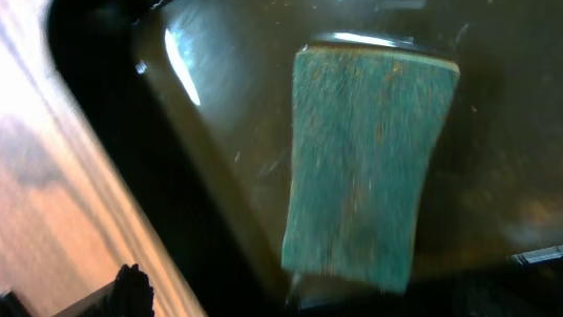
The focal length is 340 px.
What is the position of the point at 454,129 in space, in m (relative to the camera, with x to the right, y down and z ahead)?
(0.075, -0.013, 0.144)

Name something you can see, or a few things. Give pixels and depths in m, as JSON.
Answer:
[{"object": "green rectangular sponge", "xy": [370, 168], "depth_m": 0.133}]

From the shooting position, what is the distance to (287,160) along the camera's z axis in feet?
0.56

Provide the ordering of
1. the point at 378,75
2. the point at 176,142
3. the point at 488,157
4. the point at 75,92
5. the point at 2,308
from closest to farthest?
the point at 378,75 < the point at 488,157 < the point at 75,92 < the point at 176,142 < the point at 2,308

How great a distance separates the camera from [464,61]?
0.444 ft

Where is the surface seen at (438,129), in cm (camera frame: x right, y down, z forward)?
(5.7, -1.0, 12.1)

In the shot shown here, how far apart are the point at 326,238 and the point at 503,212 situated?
83 millimetres

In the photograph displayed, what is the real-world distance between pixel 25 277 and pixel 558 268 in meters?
0.35

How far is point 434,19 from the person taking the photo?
134 mm

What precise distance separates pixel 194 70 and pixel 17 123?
132 millimetres

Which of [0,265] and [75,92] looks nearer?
[75,92]

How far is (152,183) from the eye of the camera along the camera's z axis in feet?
0.59

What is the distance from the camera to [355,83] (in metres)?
0.13

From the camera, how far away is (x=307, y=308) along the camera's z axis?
19.8 centimetres

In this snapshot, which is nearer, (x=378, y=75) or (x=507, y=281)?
(x=378, y=75)

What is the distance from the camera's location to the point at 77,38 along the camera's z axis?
0.17 meters

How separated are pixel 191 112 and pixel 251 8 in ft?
0.20

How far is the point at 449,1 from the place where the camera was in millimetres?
131
